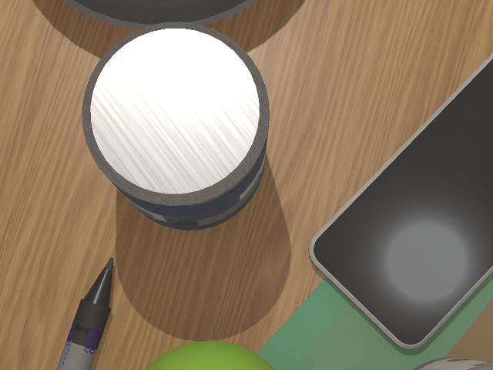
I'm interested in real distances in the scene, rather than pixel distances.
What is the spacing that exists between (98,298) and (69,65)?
0.395 ft

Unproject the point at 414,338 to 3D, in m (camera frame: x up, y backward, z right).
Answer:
(-0.073, -0.472, 0.080)

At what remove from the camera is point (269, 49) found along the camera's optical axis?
502 millimetres

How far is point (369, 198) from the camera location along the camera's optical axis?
1.579ft

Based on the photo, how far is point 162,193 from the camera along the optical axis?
1.248ft

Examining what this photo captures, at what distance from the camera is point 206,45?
389mm

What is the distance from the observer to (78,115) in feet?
1.631

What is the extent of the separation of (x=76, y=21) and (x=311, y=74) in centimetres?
12.3

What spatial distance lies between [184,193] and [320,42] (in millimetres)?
156

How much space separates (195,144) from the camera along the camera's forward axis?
15.09 inches

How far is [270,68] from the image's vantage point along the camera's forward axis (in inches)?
19.70

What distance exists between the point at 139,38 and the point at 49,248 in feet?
0.472

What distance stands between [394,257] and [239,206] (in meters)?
0.080

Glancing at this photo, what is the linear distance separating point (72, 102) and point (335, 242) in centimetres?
14.9

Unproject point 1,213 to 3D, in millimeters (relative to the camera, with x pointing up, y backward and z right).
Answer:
(-14, -490, -121)

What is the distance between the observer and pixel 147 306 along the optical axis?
48.4cm

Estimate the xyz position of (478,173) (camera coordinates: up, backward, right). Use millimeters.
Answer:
(5, -483, 114)

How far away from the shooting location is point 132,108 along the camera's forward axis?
0.385 metres
